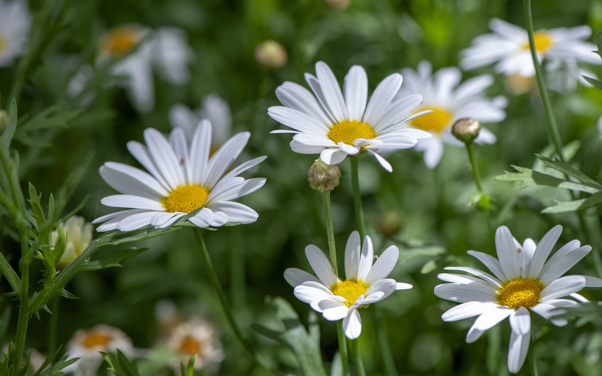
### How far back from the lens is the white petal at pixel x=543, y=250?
17.0 centimeters.

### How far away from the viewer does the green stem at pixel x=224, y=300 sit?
It's roughly 19.5 centimeters from the lens.

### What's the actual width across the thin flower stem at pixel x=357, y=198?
0.2 centimeters

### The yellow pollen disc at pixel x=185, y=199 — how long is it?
close to 1.3 centimeters

